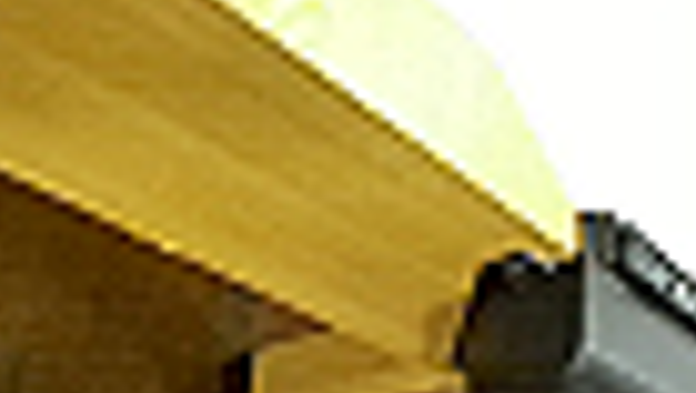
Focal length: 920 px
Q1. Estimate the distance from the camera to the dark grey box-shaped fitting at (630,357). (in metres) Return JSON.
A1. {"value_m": 0.366}

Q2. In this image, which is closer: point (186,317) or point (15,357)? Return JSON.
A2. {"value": "point (15,357)"}

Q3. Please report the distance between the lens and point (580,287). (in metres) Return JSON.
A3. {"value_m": 0.362}

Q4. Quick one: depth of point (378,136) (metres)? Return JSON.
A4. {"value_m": 0.316}

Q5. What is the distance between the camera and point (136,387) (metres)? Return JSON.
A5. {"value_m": 1.123}

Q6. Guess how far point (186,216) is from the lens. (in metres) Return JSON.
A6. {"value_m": 0.370}

